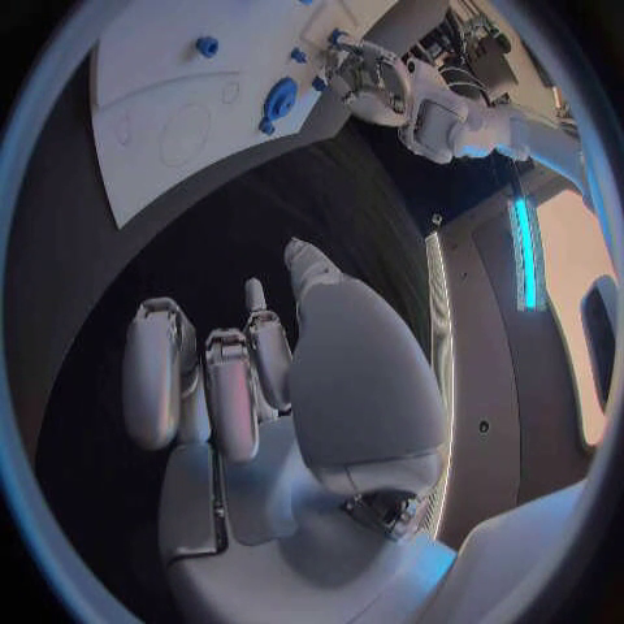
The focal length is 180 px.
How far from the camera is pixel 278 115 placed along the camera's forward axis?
0.203 m

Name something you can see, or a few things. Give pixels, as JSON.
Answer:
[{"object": "board", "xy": [144, 78]}]

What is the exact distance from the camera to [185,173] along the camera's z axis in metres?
0.158

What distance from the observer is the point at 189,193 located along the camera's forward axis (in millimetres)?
205
